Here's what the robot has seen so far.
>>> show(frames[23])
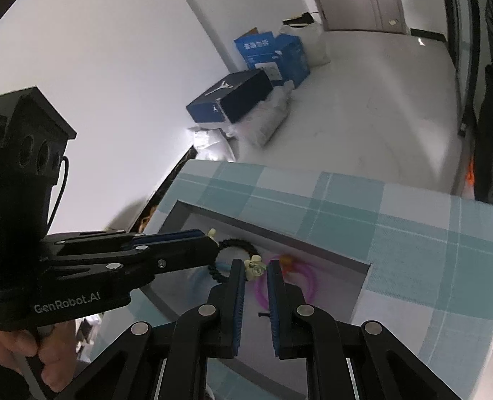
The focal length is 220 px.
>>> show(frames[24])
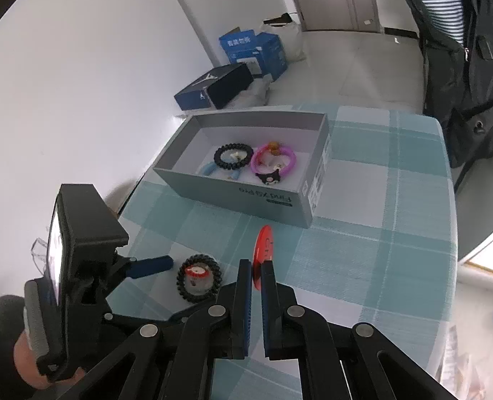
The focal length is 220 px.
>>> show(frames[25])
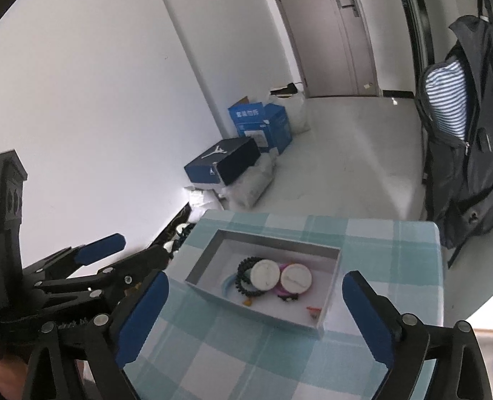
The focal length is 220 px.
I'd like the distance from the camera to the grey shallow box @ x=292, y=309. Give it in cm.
25.1 centimetres.
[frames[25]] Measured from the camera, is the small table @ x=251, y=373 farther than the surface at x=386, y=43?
Nope.
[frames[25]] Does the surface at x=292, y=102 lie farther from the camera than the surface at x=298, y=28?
Nope.
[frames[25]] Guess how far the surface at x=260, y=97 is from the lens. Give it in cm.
168.6 centimetres.
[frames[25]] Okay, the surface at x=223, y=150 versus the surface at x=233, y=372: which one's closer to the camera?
The surface at x=233, y=372.
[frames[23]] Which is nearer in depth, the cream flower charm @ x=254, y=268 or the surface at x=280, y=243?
The cream flower charm @ x=254, y=268.
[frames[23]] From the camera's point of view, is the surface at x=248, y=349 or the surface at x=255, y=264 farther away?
The surface at x=248, y=349.
